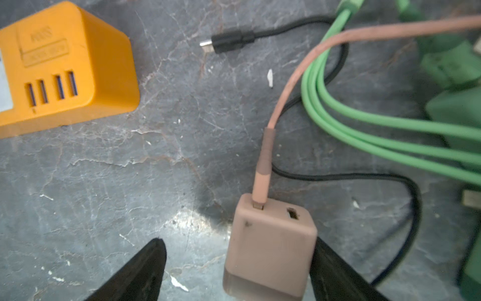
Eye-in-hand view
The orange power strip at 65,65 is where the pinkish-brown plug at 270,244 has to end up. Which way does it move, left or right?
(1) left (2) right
1
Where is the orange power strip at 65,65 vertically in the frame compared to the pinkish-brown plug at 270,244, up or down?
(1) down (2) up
2
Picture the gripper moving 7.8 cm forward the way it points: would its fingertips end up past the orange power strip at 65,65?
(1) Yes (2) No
1
